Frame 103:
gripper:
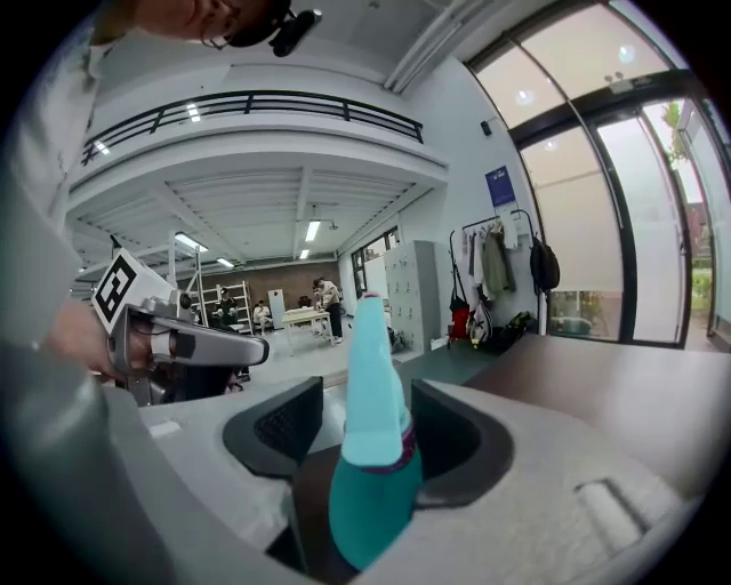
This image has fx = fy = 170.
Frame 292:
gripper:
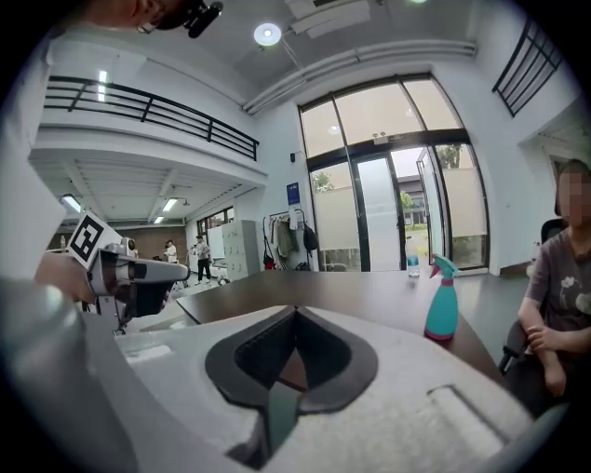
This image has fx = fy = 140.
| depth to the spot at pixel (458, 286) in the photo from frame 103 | 2.14 metres |
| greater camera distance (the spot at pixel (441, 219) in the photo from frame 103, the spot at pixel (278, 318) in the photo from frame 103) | The spot at pixel (278, 318) in the photo from frame 103 |
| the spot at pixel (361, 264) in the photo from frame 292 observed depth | 2.56 metres |
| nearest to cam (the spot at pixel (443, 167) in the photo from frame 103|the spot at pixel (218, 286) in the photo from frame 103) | The spot at pixel (443, 167) in the photo from frame 103 |
